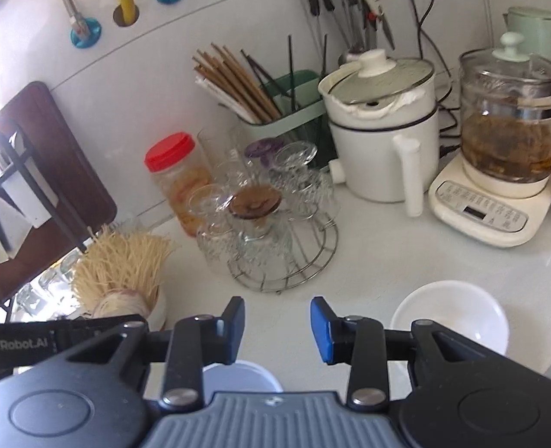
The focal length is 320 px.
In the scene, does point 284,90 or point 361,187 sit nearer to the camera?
point 361,187

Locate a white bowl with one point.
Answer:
[450,315]

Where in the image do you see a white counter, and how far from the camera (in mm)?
(357,263), 412 mm

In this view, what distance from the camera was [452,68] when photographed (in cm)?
69.1

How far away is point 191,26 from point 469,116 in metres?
0.462

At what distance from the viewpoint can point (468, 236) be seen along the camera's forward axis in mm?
376

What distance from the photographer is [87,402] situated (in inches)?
1.85

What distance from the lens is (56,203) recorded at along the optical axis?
0.435m

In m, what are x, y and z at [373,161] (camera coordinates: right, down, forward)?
(0.137, -0.087, 0.429)

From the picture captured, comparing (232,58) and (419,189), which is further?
(232,58)

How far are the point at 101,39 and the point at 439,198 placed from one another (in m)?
0.586

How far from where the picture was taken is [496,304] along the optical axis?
251mm

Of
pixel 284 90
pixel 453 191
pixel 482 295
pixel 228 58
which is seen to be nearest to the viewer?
pixel 482 295

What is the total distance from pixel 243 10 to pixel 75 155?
1.266 ft

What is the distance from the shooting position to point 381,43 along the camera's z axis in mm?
506

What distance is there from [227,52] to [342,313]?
1.424 ft

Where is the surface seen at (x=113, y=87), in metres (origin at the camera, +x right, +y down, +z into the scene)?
(-0.279, -0.237, 0.466)

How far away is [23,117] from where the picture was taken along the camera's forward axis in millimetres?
386

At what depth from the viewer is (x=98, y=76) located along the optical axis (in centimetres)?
44.6
